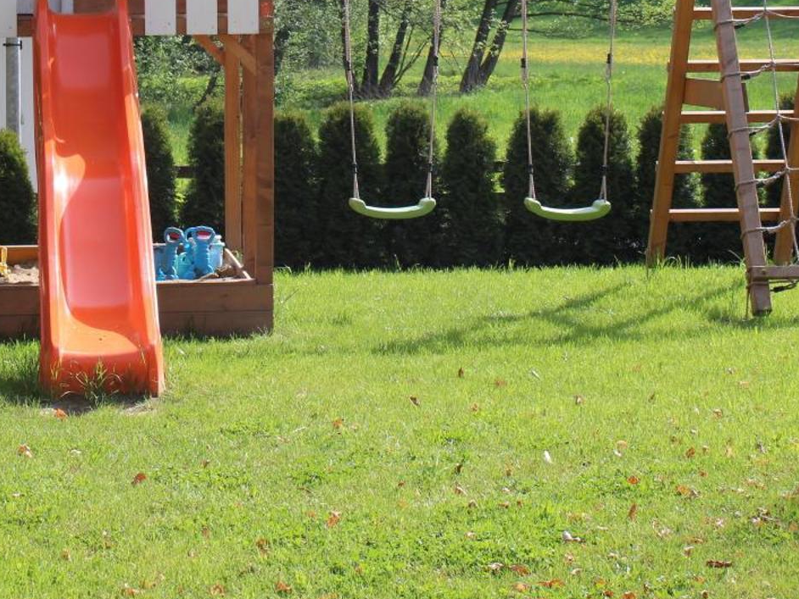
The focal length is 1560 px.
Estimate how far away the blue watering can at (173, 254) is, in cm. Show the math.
Endpoints: (169, 227), (172, 280)
Real span ≈ 36.9 cm
Span in pixels = √((172 − 169)² + (280 − 227)²) = 53 px
Depth = focal length × real span / span in pixels = 1560 × 36.9 / 53 = 1086.1 cm
